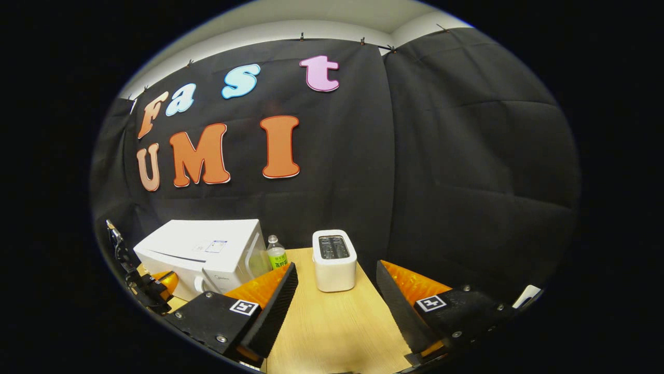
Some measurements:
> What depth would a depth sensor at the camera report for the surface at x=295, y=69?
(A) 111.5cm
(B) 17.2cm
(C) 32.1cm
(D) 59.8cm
D
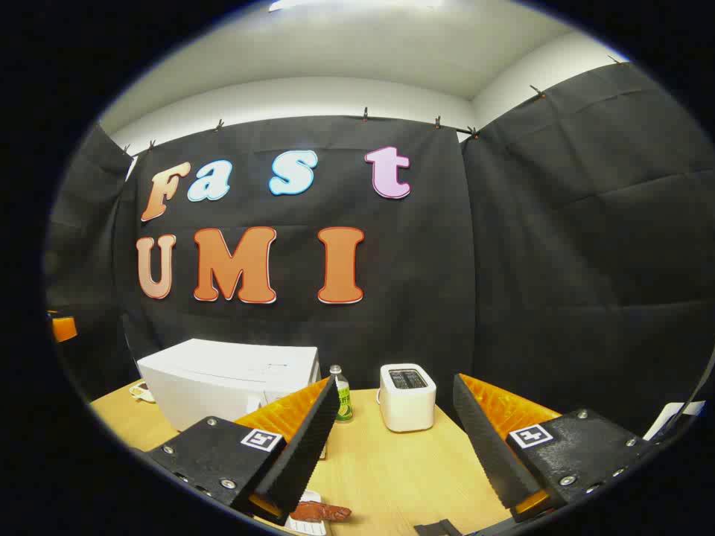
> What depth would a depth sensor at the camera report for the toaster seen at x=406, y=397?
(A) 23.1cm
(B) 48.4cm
B
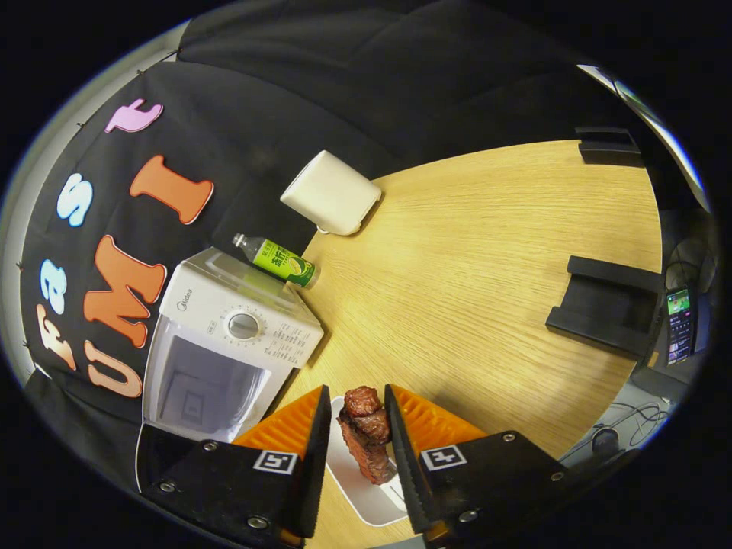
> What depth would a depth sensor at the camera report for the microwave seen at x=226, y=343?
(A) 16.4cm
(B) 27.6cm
B
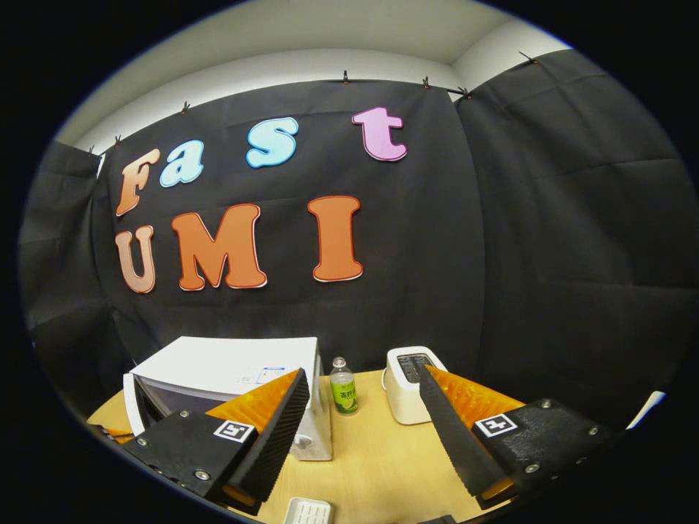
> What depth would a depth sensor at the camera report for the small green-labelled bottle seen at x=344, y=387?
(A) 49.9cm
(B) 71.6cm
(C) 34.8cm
A
